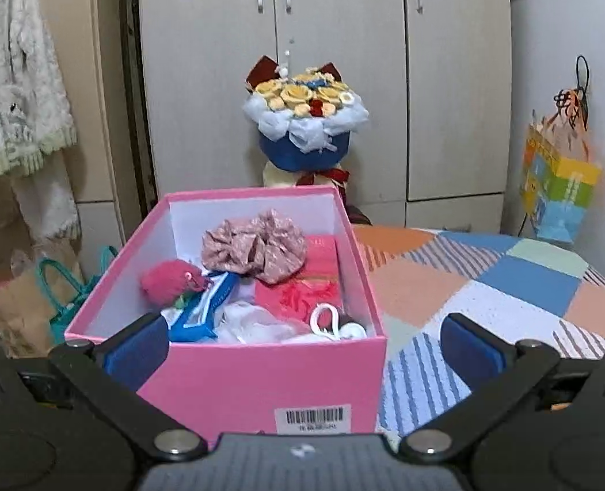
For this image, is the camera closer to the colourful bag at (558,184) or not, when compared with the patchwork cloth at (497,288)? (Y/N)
N
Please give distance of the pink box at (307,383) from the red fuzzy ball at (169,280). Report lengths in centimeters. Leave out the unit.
19.2
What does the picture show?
A gripper faces an open pink box of small items on a patchwork bed cover, with a flower bouquet and pale cabinets behind it.
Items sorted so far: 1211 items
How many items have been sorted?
1211 items
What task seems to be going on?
Handling items in a box
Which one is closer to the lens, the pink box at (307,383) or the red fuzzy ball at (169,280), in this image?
pink box
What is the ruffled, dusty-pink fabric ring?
A hair scrunchie
